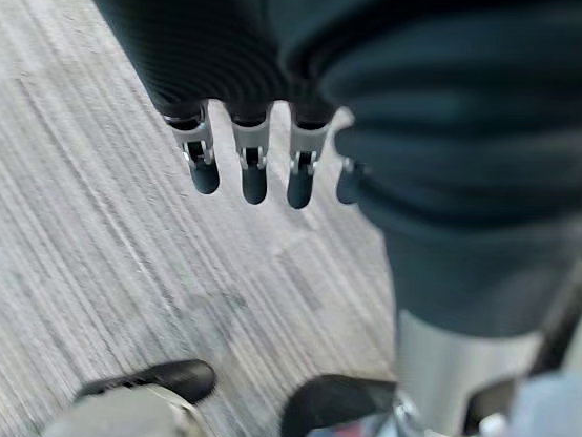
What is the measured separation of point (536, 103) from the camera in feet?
0.137

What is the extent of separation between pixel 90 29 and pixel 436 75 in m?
0.721

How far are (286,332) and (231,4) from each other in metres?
0.523

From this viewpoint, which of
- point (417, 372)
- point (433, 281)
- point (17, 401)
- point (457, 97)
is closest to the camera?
point (457, 97)

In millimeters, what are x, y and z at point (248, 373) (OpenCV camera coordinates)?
(-67, 244, 498)

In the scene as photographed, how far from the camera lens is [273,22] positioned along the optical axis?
0.189ft

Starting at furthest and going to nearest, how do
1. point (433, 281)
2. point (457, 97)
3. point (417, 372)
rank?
point (417, 372) → point (433, 281) → point (457, 97)

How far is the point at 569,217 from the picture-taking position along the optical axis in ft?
0.157

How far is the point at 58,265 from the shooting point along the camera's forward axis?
18.94 inches

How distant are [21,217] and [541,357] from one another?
2.937 feet

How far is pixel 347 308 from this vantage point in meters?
0.567

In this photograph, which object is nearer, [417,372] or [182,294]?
[417,372]

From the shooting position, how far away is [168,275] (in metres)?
0.512

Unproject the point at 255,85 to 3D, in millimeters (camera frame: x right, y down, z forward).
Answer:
(-8, -32, 84)

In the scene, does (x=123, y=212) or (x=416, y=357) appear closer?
(x=416, y=357)

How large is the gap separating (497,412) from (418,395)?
0.92 inches

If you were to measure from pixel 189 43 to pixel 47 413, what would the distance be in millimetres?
552

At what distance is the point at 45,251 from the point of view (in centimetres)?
48.2

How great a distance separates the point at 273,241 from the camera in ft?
1.872

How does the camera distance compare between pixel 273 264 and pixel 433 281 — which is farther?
pixel 273 264

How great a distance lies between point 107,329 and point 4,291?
0.459ft

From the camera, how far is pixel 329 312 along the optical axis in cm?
55.7

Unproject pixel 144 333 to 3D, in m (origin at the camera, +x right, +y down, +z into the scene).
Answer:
(-0.215, 0.170, 0.481)
